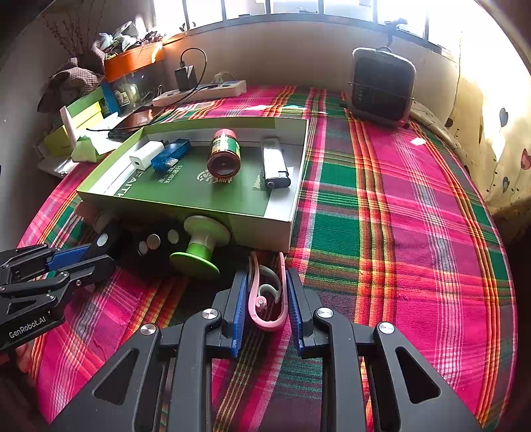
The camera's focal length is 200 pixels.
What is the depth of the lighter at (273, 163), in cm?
19.0
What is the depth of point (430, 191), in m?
0.175
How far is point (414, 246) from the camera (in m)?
0.135
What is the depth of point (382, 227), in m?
0.150
